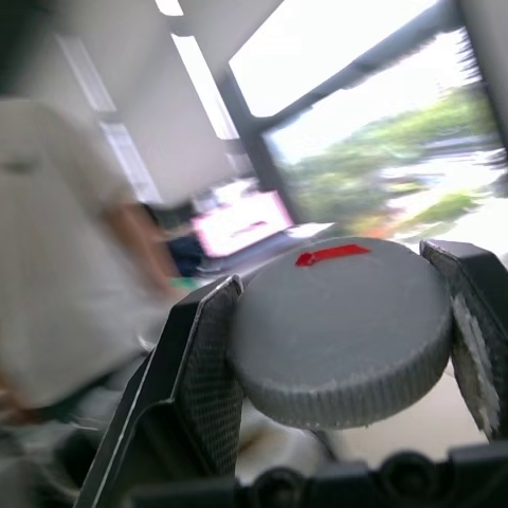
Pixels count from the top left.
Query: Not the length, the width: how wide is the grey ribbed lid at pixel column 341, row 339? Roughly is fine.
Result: 4 centimetres
